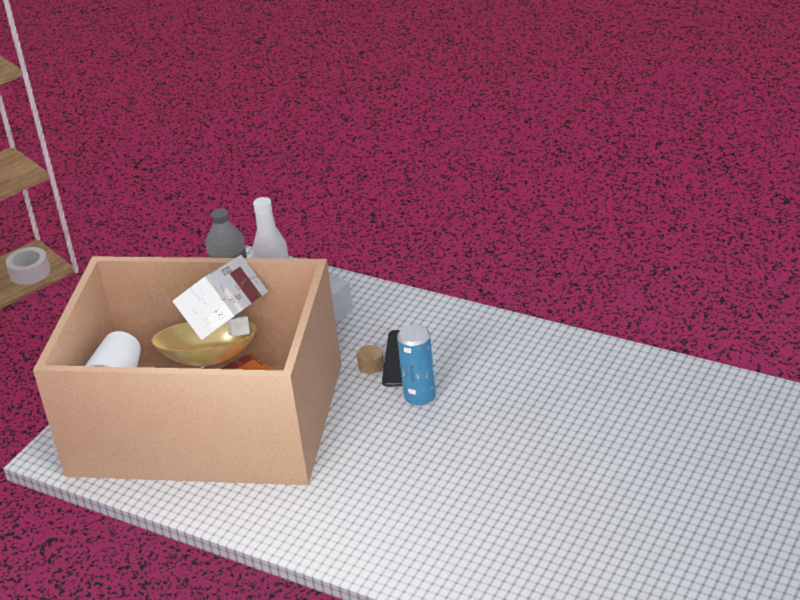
**Question:** Is the block at 238,326 or is pixel 692,23 the farther one from the camera?
**Answer:** pixel 692,23

**Question:** Along the viewing direction, how far away is the cylinder at 370,359? In metres, please.
**Answer:** 2.60

**Question:** How far are the block at 238,326 and the box at 220,296 from each other? In metres, please.
**Answer:** 0.17

**Question:** Estimate the distance between the camera and the box at 220,296. In metres, please.
**Answer:** 2.34

**Question:** Which is the closer of the two, pixel 162,305 or pixel 750,35?
**Answer:** pixel 162,305

**Question:** Depth estimate for pixel 286,461, please. In metres, please.
**Answer:** 2.38

**Question:** How far back from the lens is the can at 416,365? In metres, please.
**Answer:** 2.48

